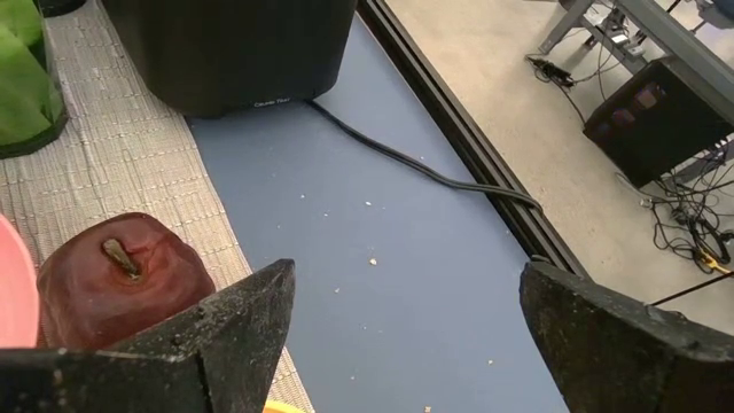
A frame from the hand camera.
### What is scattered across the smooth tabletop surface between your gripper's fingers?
Small pale crumbs or specks.

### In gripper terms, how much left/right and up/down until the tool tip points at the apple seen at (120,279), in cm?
10.9 cm left, 2.2 cm down.

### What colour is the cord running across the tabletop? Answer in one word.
Black

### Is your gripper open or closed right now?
It is open.

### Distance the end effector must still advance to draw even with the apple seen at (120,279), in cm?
3.0 cm.

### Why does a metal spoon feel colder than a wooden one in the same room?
Metal conducts heat away from your hand faster than wood does, so it feels colder even at the same temperature.

